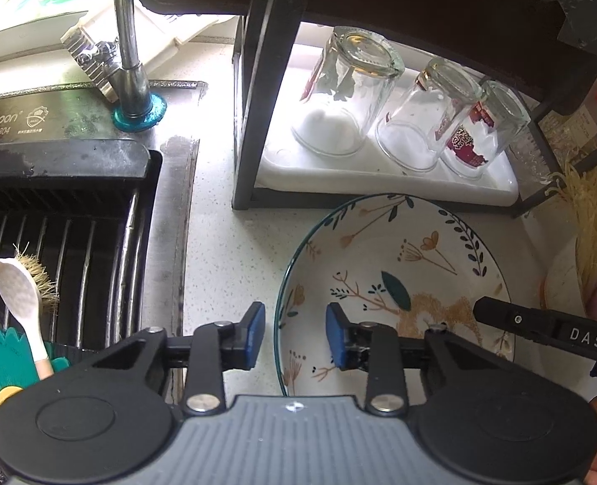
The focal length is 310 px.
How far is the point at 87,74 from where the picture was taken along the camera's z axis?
0.189 m

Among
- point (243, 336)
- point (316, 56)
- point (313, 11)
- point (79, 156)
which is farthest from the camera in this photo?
point (316, 56)

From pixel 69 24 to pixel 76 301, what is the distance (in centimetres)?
27.3

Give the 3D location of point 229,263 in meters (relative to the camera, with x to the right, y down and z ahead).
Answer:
(-0.043, 0.013, 0.190)

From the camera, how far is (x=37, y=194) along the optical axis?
7.47 inches

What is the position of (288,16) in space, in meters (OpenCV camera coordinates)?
(-0.003, -0.069, 0.078)

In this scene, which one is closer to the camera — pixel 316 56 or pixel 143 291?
pixel 143 291

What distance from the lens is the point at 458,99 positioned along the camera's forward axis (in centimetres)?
19.6

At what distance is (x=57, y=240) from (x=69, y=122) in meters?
0.108

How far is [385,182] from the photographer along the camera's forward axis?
0.708 ft

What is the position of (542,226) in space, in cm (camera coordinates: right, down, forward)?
(29.7, -1.8, 29.6)

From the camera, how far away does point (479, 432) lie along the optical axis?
0.148ft

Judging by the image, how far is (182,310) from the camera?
0.173m

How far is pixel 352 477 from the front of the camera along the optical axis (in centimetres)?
4.0

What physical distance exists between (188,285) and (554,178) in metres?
0.326

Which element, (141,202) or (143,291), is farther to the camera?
(141,202)

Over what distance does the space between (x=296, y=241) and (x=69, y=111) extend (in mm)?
222

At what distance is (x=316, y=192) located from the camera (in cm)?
21.3

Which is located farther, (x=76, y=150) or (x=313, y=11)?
(x=76, y=150)

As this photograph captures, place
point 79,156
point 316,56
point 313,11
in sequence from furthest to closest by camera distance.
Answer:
point 316,56 → point 79,156 → point 313,11

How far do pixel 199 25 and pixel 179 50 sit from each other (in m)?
0.047

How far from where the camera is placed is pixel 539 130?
23.4 cm
